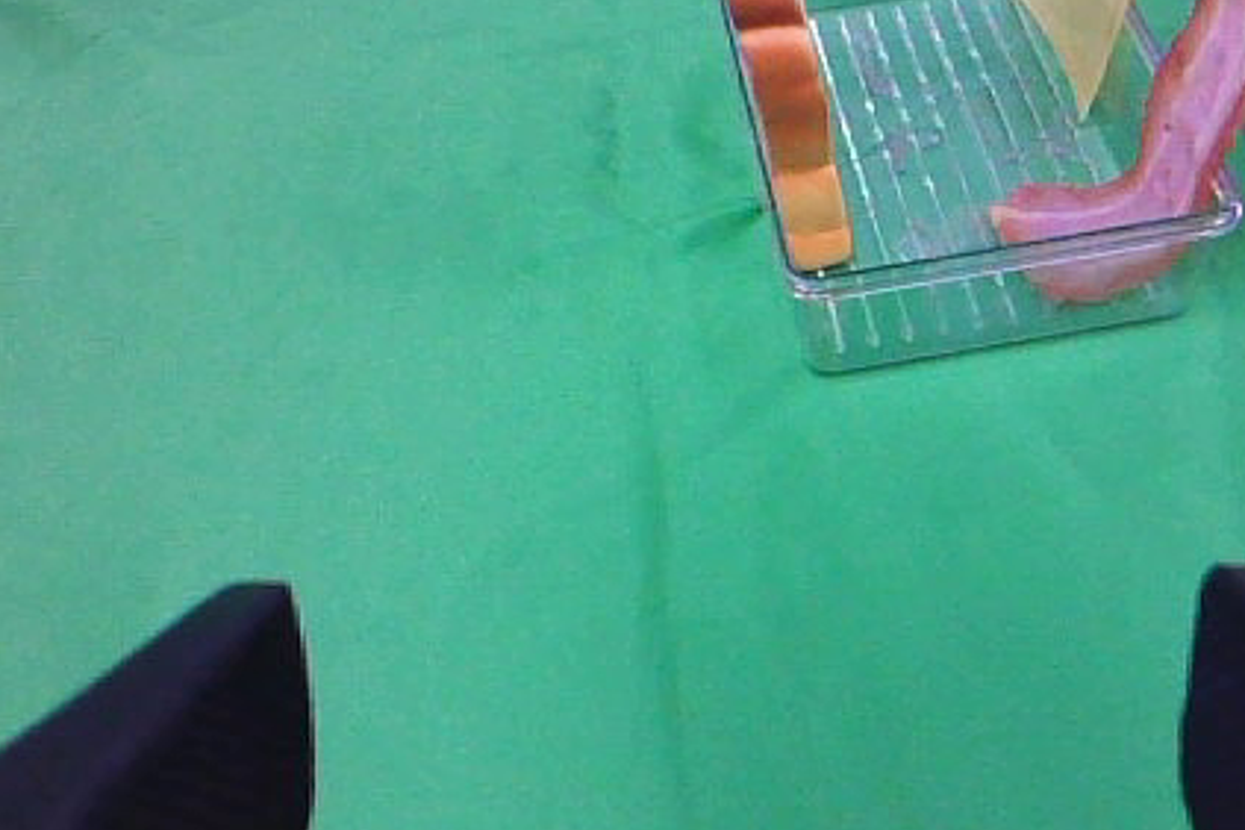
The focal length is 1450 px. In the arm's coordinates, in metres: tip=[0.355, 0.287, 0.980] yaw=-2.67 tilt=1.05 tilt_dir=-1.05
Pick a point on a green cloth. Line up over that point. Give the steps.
Green cloth: at (292, 225)
Spot straight below the gripper: below the image
Offset right in the image ~ -0.169 m
Offset up in the image ~ 0.286 m
Image right, in the arm's axes = (cos(yaw), sin(yaw)) = (cos(-2.67), sin(-2.67)) = (-0.891, -0.454)
Image up, in the arm's axes = (-sin(yaw), cos(yaw)) = (0.454, -0.891)
Move = offset right * image right + offset up * image up = -0.169 * (-0.891, -0.454) + 0.286 * (0.454, -0.891) = (0.280, -0.178) m
Target = tip + move = (0.355, 0.287) + (0.280, -0.178) = (0.635, 0.109) m
Length of the move = sqrt(0.280**2 + (-0.178)**2) = 0.332 m
Lined up to begin with (within 0.02 m)? 0.332 >= 0.02, so no
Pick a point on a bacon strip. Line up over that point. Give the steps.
Bacon strip: at (1208, 77)
Spot straight below the gripper: below the image
Offset right in the image ~ 0.127 m
Offset up in the image ~ 0.266 m
Image right, in the arm's axes = (cos(yaw), sin(yaw)) = (cos(-2.67), sin(-2.67)) = (-0.891, -0.454)
Image up, in the arm's axes = (-sin(yaw), cos(yaw)) = (0.454, -0.891)
Move = offset right * image right + offset up * image up = 0.127 * (-0.891, -0.454) + 0.266 * (0.454, -0.891) = (0.008, -0.295) m
Target = tip + move = (0.355, 0.287) + (0.008, -0.295) = (0.363, -0.008) m
Length of the move = sqrt(0.008**2 + (-0.295)**2) = 0.295 m
Lined up to begin with (within 0.02 m)? 0.295 >= 0.02, so no
